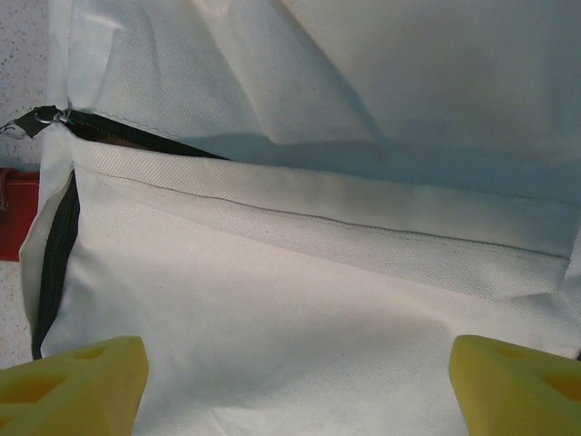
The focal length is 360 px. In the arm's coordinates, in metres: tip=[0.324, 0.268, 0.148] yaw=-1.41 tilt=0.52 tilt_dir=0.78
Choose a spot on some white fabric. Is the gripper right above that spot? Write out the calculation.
White fabric: pixel (300, 302)
Going straight down, the gripper lands at: (353, 283)
Offset right in the picture: about -0.029 m
Offset up in the picture: about -0.012 m
Picture right, in the arm's axes = (cos(yaw), sin(yaw)) = (cos(-1.41), sin(-1.41)) = (0.160, -0.987)
Picture up, in the arm's axes = (-sin(yaw), cos(yaw)) = (0.987, 0.160)
Move = offset right * picture right + offset up * picture up = -0.029 * (0.160, -0.987) + (-0.012) * (0.987, 0.160) = (-0.016, 0.027) m
Goal = tip + move = (0.324, 0.268) + (-0.016, 0.027) = (0.308, 0.295) m
Length of the move = sqrt((-0.016)^2 + 0.027^2) = 0.031 m
Lined up (within 0.02 m)? 0.031 >= 0.02, so no
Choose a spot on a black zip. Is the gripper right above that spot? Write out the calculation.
Black zip: pixel (87, 126)
Going straight down, the gripper lands at: (353, 283)
Offset right in the picture: about -0.107 m
Offset up in the picture: about 0.075 m
Picture right, in the arm's axes = (cos(yaw), sin(yaw)) = (cos(-1.41), sin(-1.41)) = (0.160, -0.987)
Picture up, in the arm's axes = (-sin(yaw), cos(yaw)) = (0.987, 0.160)
Move = offset right * picture right + offset up * picture up = -0.107 * (0.160, -0.987) + 0.075 * (0.987, 0.160) = (0.057, 0.118) m
Goal = tip + move = (0.324, 0.268) + (0.057, 0.118) = (0.381, 0.386) m
Length of the move = sqrt(0.057^2 + 0.118^2) = 0.131 m
Lined up (within 0.02 m)? 0.131 >= 0.02, so no
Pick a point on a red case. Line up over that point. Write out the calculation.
Red case: pixel (19, 186)
Going straight down, the gripper lands at: (353, 283)
Offset right in the picture: about -0.273 m
Offset up in the picture: about 0.058 m
Picture right, in the arm's axes = (cos(yaw), sin(yaw)) = (cos(-1.41), sin(-1.41)) = (0.160, -0.987)
Picture up, in the arm's axes = (-sin(yaw), cos(yaw)) = (0.987, 0.160)
Move = offset right * picture right + offset up * picture up = -0.273 * (0.160, -0.987) + 0.058 * (0.987, 0.160) = (0.014, 0.279) m
Goal = tip + move = (0.324, 0.268) + (0.014, 0.279) = (0.338, 0.547) m
Length of the move = sqrt(0.014^2 + 0.279^2) = 0.279 m
Already lined up (within 0.02 m)? 0.279 >= 0.02, so no
